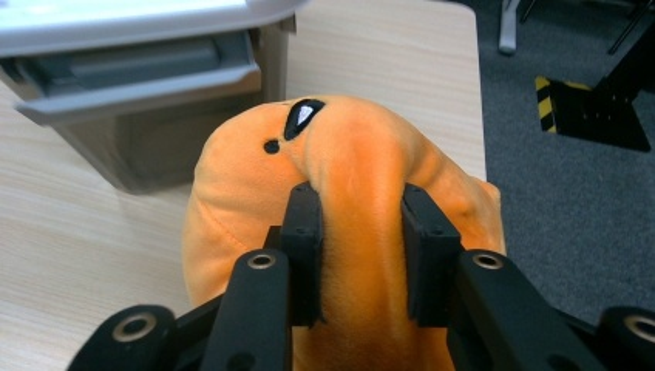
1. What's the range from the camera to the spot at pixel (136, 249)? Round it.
Approximately 21cm
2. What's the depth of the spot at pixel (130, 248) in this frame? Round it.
Approximately 21cm
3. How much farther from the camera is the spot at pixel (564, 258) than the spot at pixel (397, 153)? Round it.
Approximately 83cm
